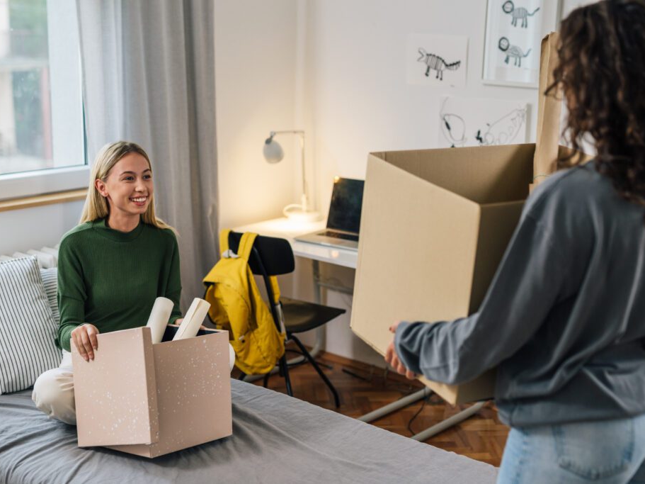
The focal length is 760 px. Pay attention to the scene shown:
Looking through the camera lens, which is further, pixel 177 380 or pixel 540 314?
pixel 177 380

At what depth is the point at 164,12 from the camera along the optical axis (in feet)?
10.1

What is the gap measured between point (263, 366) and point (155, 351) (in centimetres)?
114

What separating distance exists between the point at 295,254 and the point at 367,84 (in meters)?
0.89

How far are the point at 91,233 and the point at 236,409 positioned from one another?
70 centimetres

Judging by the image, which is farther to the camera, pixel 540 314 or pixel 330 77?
pixel 330 77

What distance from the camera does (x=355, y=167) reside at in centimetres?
372

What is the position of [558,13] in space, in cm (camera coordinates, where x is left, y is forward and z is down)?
(-92, 300, -89)

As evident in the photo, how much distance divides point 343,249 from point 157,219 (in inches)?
38.4

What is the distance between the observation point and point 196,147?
11.1 feet

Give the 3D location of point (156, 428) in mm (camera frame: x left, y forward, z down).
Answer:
(409, 1878, 459)

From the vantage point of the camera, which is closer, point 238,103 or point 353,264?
point 353,264

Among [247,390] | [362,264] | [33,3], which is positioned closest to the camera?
[362,264]

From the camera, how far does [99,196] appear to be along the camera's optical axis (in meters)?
2.38

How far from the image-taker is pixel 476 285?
111 cm

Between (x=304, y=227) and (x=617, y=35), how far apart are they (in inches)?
107

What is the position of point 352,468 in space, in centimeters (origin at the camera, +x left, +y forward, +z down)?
(-8, 194, 58)

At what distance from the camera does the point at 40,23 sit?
9.56ft

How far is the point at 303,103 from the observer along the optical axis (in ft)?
12.8

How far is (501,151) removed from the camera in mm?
1477

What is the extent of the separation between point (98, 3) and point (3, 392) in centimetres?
148

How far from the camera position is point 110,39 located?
2937 millimetres

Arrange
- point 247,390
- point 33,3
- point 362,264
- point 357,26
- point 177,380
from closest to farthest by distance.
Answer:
point 362,264
point 177,380
point 247,390
point 33,3
point 357,26
